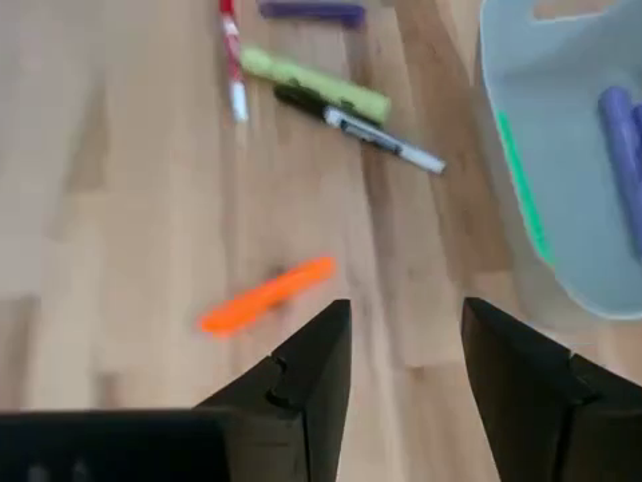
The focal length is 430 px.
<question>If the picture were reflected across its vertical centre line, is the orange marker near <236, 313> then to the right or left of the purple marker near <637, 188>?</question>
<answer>right</answer>
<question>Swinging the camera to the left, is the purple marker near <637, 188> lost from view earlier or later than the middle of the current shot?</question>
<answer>earlier</answer>
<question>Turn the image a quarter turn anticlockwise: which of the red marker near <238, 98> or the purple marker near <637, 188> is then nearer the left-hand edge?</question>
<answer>the red marker</answer>
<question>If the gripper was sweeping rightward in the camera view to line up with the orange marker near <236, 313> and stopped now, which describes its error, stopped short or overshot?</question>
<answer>overshot</answer>
